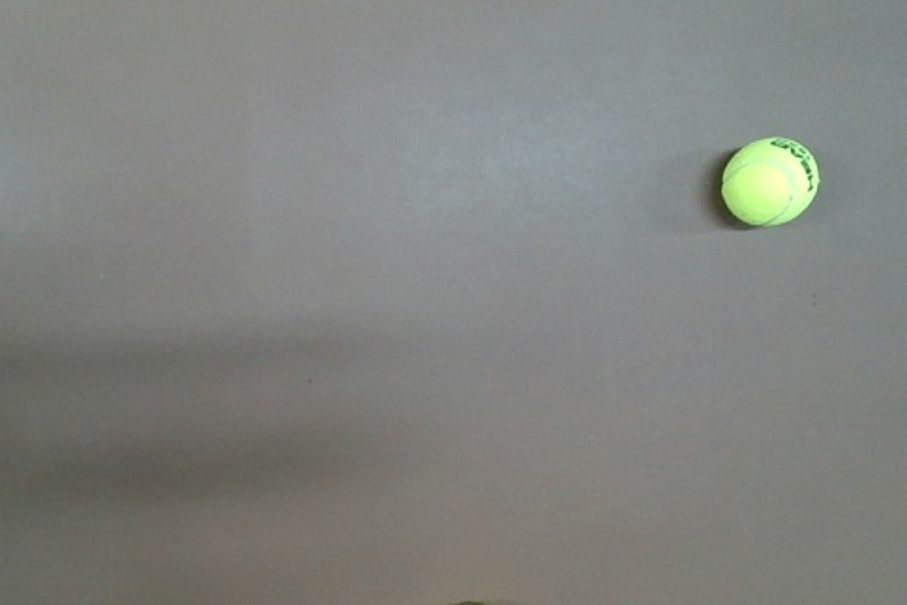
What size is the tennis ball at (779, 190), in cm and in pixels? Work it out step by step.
Actual size ≈ 6.7 cm
Edge pixels: (739, 150), (801, 213)
Apparent size = √((801 − 739)² + (213 − 150)²) = 88 px
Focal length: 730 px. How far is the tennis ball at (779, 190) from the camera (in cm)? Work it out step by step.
Depth = focal length × actual size ÷ apparent size = 730 × 6.7 ÷ 88 = 55.6 cm
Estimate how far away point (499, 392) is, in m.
0.630
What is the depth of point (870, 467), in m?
0.634
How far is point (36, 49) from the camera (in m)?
0.589
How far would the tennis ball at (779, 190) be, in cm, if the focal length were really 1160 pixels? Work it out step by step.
Depth = focal length × actual size ÷ apparent size = 1160 × 6.7 ÷ 88 = 88.3 cm
